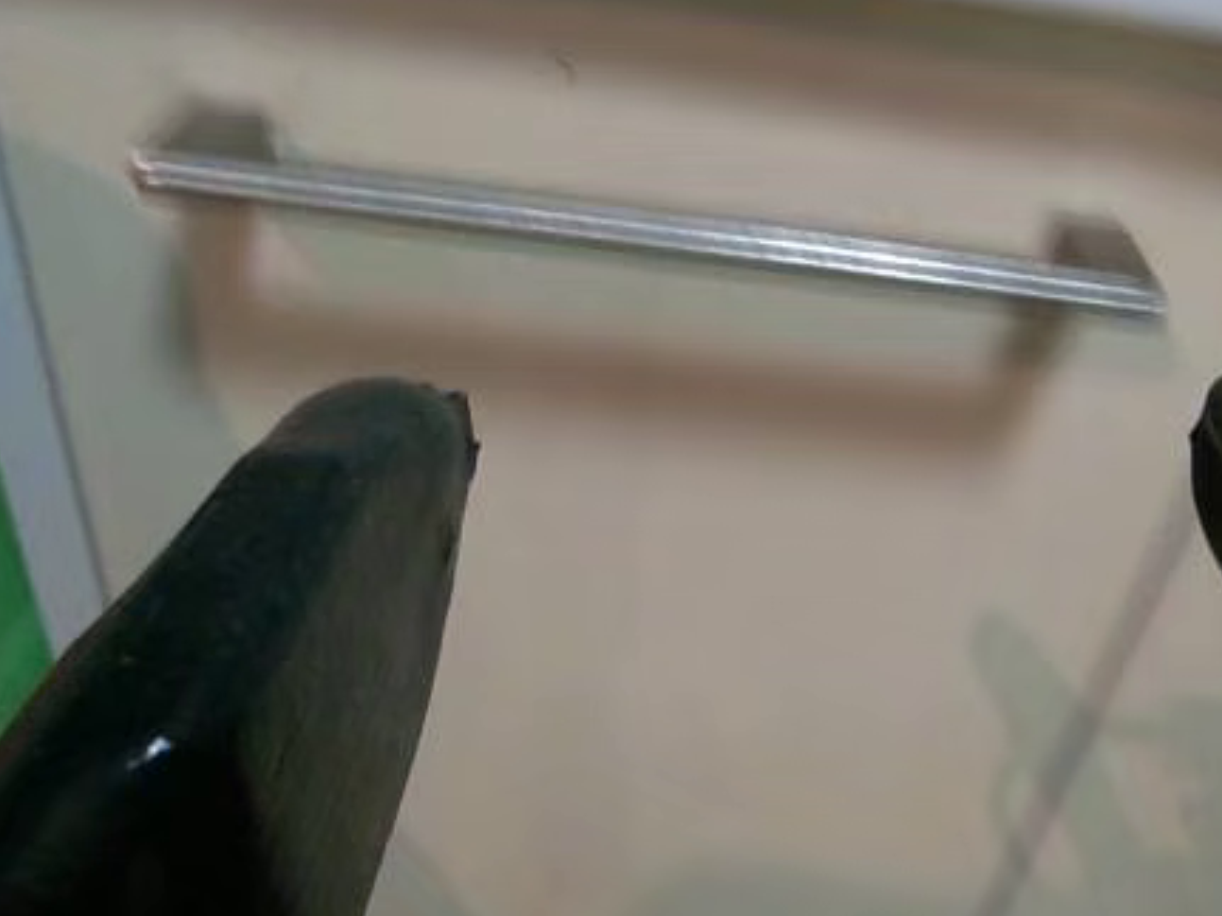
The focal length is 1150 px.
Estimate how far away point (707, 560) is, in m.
0.317
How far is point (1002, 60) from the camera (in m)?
0.233
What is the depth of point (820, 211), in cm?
25.1
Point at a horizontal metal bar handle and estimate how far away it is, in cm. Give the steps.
Location: (214, 157)
Edge pixels: (144, 145), (1150, 273)
Size in the image = √((1150 - 144)² + (273 - 145)²) = 1014 px
Real size ≈ 22.5 cm
Distance = focal length × real size / size in the image = 1150 × 22.5 / 1014 = 25.5 cm
